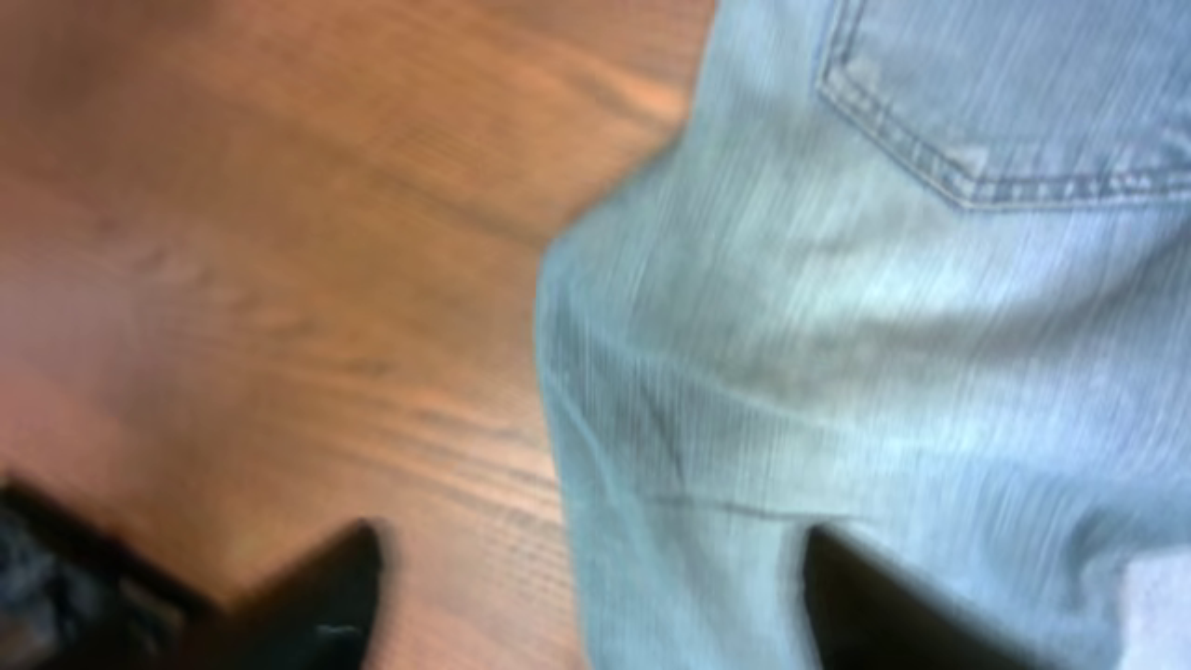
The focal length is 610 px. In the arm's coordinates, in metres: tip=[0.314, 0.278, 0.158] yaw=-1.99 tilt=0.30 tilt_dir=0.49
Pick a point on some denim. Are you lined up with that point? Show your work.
Denim: at (866, 300)
Spot straight below the gripper: (688, 322)
Error right in the image: about 0.068 m
Error up in the image: about 0.014 m
Image right, in the arm's axes = (cos(yaw), sin(yaw)) = (cos(-1.99), sin(-1.99)) = (-0.407, -0.913)
Image up, in the arm's axes = (-sin(yaw), cos(yaw)) = (0.913, -0.407)
Move = error right * image right + error up * image up = 0.068 * (-0.407, -0.913) + 0.014 * (0.913, -0.407) = (-0.015, -0.068) m
Goal = tip + move = (0.314, 0.278) + (-0.015, -0.068) = (0.299, 0.210) m
Length of the move = sqrt((-0.015)^2 + (-0.068)^2) = 0.070 m
Lined up (within 0.02 m)? 0.070 >= 0.02, so no
